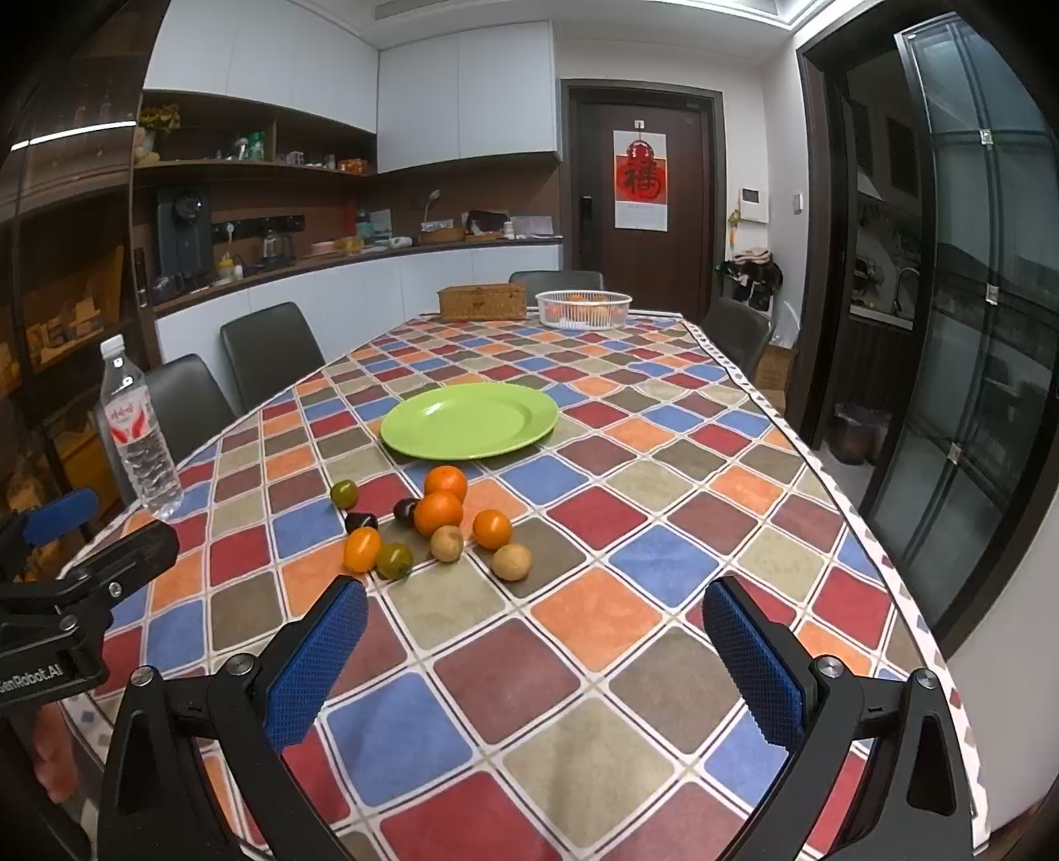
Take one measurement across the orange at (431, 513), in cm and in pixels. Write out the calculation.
True span ≈ 4.1 cm
Edges: (413, 521), (461, 502)
Apparent span = √((461 − 413)² + (521 − 502)²) = 52 px
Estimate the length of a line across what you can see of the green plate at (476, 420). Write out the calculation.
True span ≈ 21.8 cm
Edges: (380, 430), (558, 412)
Apparent span = √((558 − 380)² + (430 − 412)²) = 179 px
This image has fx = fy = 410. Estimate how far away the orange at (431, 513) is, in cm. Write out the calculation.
Distance from the camera = focal length × true span ÷ apparent span = 410 × 4.1 ÷ 52 = 32.3 cm
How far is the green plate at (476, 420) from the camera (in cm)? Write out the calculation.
Distance from the camera = focal length × true span ÷ apparent span = 410 × 21.8 ÷ 179 = 49.9 cm
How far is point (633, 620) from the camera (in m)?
0.25
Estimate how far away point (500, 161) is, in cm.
181.1
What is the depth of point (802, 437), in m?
1.87
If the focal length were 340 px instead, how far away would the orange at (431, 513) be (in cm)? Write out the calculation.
Distance from the camera = focal length × true span ÷ apparent span = 340 × 4.1 ÷ 52 = 26.8 cm
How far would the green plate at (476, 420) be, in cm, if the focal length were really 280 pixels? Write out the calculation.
Distance from the camera = focal length × true span ÷ apparent span = 280 × 21.8 ÷ 179 = 34.1 cm
